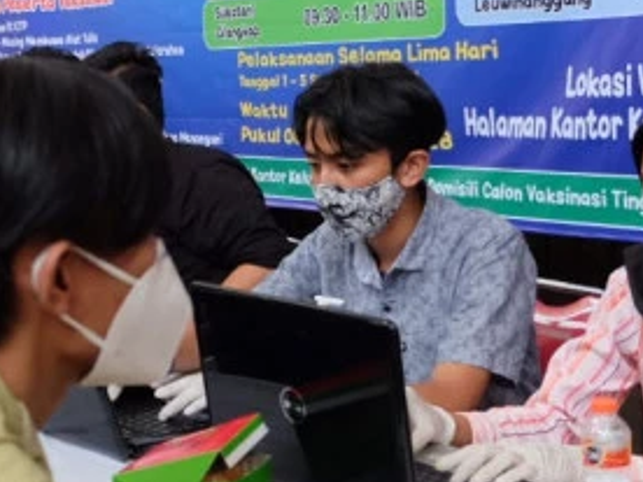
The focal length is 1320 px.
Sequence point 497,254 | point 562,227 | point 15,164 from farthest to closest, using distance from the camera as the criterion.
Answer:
point 562,227 → point 497,254 → point 15,164

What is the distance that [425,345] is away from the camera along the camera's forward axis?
6.80 feet

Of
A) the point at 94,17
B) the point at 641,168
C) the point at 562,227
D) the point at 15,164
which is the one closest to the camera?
the point at 15,164

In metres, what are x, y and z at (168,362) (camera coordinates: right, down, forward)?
(-0.11, 0.09, 0.96)

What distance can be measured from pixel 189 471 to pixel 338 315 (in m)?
0.21

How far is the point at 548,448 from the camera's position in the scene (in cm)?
150

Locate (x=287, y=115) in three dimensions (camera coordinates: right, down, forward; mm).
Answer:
(-79, -295, 3067)

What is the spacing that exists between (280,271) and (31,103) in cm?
155

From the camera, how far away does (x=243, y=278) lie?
2523mm

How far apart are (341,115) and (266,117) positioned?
1112 millimetres

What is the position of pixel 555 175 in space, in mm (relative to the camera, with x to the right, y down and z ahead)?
(438, -123, 2472)

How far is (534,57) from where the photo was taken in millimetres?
2479

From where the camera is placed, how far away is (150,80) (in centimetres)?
274

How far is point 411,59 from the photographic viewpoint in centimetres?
272

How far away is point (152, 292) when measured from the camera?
2.90ft

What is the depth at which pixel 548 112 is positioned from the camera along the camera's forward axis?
2470 mm

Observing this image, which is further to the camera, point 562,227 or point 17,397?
point 562,227

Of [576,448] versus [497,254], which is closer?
[576,448]

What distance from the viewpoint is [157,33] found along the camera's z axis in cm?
348

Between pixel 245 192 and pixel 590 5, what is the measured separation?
30.3 inches

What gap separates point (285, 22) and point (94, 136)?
7.65 ft

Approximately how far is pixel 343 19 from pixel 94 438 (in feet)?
4.75
